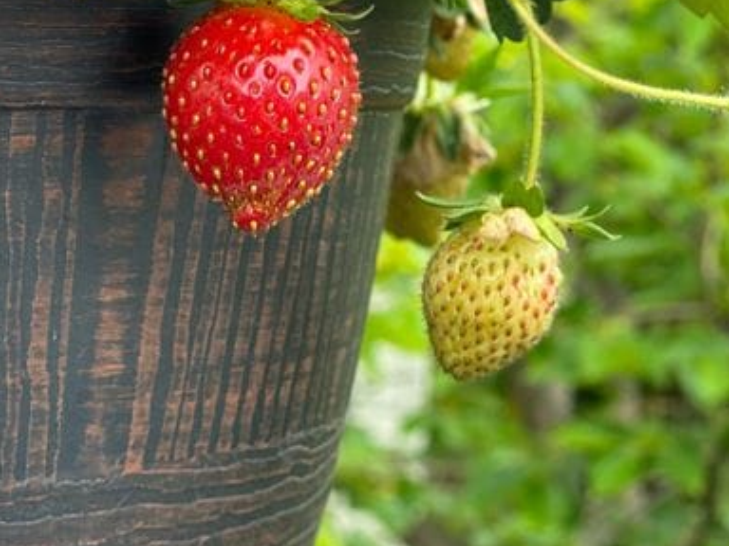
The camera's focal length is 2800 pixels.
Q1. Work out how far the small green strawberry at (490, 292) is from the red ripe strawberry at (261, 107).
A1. 55 millimeters.

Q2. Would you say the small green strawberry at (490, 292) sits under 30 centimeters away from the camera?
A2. No.

